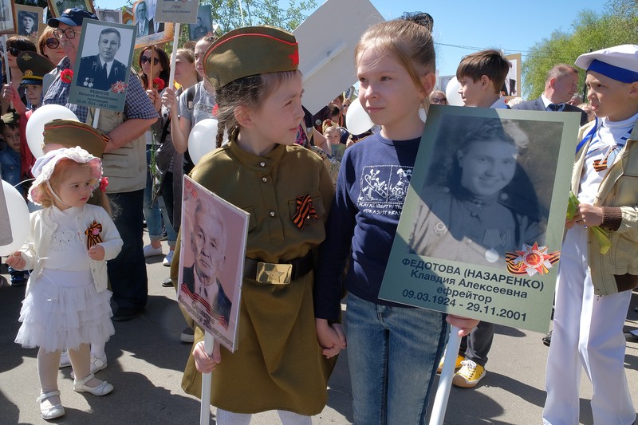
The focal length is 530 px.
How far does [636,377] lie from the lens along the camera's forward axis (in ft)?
11.3

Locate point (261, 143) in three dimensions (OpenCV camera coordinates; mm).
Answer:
(-198, -235, 1809)

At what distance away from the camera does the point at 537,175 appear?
53.6 inches

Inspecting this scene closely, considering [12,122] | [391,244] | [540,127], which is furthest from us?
[12,122]

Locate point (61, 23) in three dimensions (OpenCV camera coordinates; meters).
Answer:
(-1.77, -1.30, 3.63)

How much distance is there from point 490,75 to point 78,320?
9.33 ft

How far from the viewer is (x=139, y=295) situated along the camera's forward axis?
162 inches

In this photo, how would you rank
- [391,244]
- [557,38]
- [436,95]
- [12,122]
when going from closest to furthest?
[391,244] → [12,122] → [436,95] → [557,38]

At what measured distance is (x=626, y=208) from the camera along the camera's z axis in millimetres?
2385

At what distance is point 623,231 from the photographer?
2.38 meters

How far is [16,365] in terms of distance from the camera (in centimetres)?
329

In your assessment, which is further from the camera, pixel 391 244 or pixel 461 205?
pixel 391 244

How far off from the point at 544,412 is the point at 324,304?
1602 millimetres

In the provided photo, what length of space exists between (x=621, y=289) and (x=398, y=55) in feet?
5.58

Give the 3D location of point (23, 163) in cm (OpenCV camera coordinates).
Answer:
(-276, -45, 495)

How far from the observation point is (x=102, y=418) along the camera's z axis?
278 centimetres

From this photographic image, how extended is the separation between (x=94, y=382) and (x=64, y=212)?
98 centimetres

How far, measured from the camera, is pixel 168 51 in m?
16.9

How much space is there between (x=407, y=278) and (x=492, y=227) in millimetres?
258

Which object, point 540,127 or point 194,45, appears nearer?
point 540,127

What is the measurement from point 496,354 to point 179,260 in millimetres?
2697

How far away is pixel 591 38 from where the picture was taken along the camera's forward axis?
39562 millimetres

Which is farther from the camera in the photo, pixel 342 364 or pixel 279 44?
pixel 342 364
